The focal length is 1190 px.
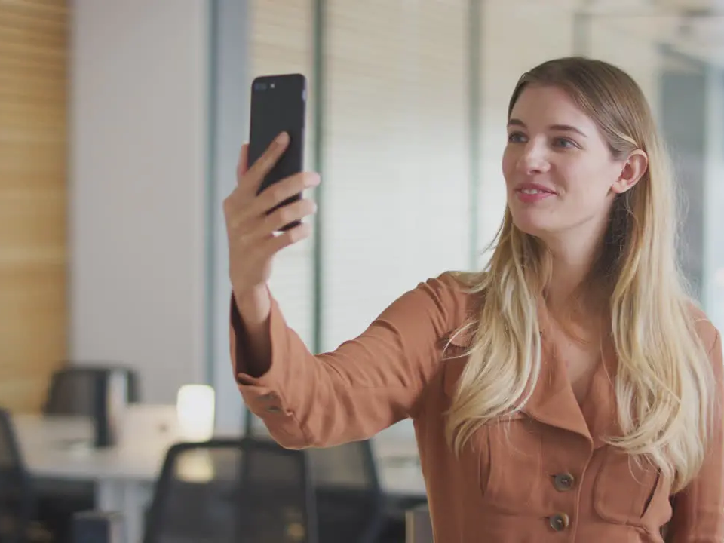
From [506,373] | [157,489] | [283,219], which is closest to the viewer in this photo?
[283,219]

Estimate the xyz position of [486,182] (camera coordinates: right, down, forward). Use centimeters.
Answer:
(68, -49, 651)

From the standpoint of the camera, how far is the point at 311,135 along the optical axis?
6.51 metres

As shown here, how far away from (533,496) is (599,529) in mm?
108

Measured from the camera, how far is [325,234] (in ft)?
21.5

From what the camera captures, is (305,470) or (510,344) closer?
(510,344)

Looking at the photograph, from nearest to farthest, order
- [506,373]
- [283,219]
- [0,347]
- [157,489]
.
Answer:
[283,219] < [506,373] < [157,489] < [0,347]

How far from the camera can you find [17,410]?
20.4 ft

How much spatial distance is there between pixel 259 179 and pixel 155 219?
5.20 metres

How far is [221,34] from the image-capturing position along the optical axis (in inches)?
255

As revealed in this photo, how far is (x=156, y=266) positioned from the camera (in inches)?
254

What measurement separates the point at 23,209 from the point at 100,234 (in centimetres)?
47

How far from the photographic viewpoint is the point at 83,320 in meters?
6.63

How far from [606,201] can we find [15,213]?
4.87 meters

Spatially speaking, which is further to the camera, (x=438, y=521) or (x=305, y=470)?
(x=305, y=470)

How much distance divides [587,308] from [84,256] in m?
5.16

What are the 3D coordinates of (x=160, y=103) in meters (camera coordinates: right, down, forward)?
(-1.08, -0.90, 6.40)

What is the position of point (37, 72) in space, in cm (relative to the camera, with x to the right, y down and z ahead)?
(-172, -106, 638)

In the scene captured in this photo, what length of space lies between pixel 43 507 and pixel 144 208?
1.90 metres

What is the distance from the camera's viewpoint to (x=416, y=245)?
6.62m

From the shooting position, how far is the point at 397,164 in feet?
21.8

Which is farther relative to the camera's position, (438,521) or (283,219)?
(438,521)

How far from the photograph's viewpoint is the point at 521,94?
1.76 meters
